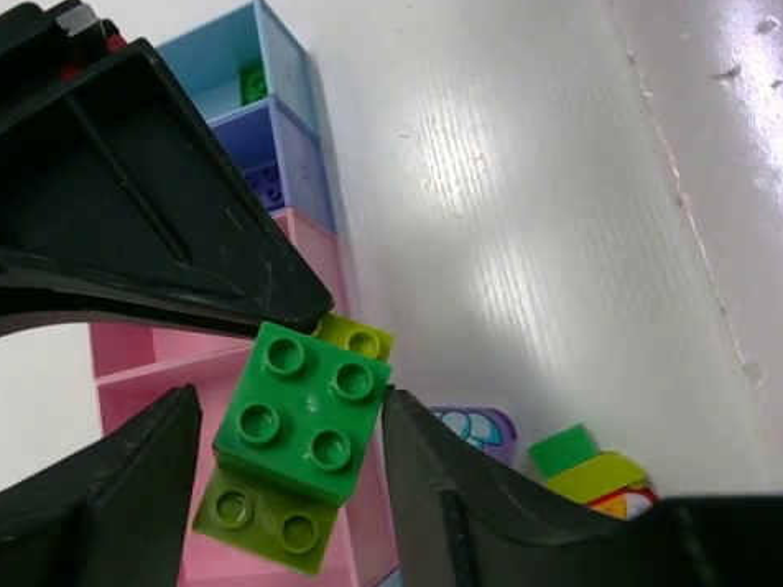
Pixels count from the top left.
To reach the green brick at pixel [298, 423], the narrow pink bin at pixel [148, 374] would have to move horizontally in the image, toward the right.
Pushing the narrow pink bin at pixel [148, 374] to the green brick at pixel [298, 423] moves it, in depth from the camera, closer
